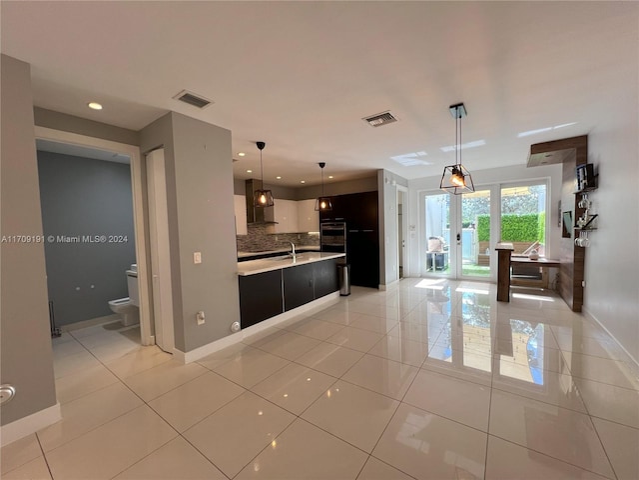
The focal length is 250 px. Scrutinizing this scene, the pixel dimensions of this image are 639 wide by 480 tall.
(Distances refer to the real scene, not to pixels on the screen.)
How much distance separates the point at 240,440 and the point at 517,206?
7145 mm

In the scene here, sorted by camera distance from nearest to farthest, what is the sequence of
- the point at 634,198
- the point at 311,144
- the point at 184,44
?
the point at 184,44, the point at 634,198, the point at 311,144

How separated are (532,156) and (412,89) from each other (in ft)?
11.8

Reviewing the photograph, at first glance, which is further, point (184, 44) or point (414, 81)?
point (414, 81)

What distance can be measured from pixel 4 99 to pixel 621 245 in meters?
5.82

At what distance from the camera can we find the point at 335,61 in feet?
6.58

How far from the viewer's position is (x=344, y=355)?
2926 millimetres

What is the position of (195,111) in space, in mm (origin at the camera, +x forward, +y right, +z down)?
(2787, -1364, -1407)

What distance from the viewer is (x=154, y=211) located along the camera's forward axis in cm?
315

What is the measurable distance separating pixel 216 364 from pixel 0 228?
2104 mm

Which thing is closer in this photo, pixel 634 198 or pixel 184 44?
pixel 184 44

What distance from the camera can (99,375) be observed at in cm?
268

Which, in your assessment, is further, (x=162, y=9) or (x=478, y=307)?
(x=478, y=307)

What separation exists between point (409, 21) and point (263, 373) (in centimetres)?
316

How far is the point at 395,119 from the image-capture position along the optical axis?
3.14 m

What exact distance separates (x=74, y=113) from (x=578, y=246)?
22.8ft

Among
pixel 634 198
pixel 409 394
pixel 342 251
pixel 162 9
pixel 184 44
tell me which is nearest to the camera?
pixel 162 9

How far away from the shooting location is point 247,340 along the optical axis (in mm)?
3441

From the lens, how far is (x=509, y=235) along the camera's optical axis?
6.18 metres

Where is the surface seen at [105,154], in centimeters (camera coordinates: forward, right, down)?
(409, -345, -137)

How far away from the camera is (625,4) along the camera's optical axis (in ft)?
5.10

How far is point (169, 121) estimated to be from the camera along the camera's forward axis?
2781 mm

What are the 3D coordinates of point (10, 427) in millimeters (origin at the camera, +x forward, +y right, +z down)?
(1823, -2218, 1343)
